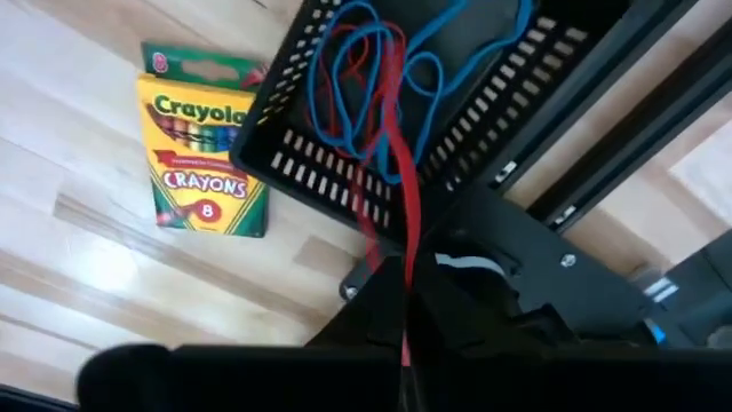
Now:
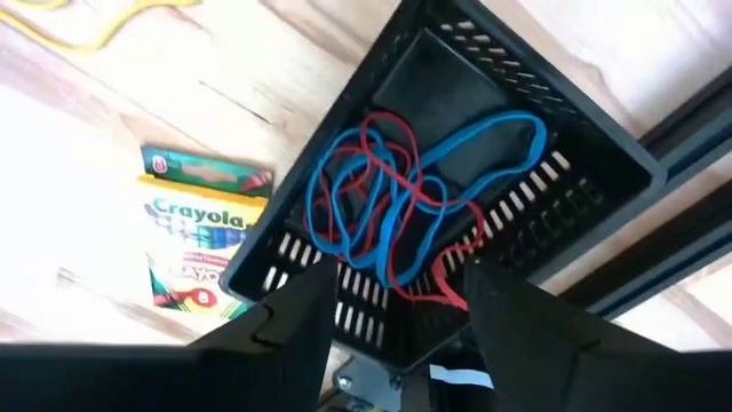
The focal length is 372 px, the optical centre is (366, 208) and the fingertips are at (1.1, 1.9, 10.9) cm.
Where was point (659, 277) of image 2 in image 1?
[638, 150]
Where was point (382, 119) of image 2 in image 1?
out of view
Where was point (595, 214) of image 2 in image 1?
[581, 51]
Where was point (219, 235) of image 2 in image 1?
[222, 134]
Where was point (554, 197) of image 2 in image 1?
[542, 54]
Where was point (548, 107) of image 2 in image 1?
out of view
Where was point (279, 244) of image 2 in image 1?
[283, 136]
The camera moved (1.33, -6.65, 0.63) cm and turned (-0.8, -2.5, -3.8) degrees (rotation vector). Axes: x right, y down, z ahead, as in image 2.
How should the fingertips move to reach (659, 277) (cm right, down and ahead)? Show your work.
In image 1: (638, 150)
Lens distortion: small
Corrected for the turn = (638, 150) rotated by (0.8, 2.5, 3.8) degrees = (668, 162)
Shift in y = 162 - 277 = -115 px
Pixels from centre = 162 - 208 = -46 px
Depth = (focal length * move down - pixels from centre * move ahead) / shift = (372 * (-6.65) - (-46) * 0.63) / (-115) = (-2473.8 - (-28.98)) / (-115) = -2444.82 / (-115) = 21.3 cm
Right of the camera ≈ 17.0 cm
Down from the camera ≈ 4.0 cm
Offset = (right, down, depth) - fingertips = (17.0, 4.0, 21.3) - (1.1, 1.9, 10.9) = (15.9, 2.1, 10.4) cm
Between the fingers? no
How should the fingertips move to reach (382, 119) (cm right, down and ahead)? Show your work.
In image 1: out of view, so can't triangulate
Depth by eye ≈ 17.9 cm
Right of the camera = (x - centre x) * depth / focal length = (382 - 366) * 17.9 / 372 = 0.8 cm
Down from the camera = (y - centre y) * depth / focal length = (119 - 208) * 17.9 / 372 = -4.3 cm
Offset = (right, down, depth) - fingertips = (0.8, -4.3, 17.9) - (1.1, 1.9, 10.9) = (-0.3, -6.2, 7.0) cm
Between the fingers? no
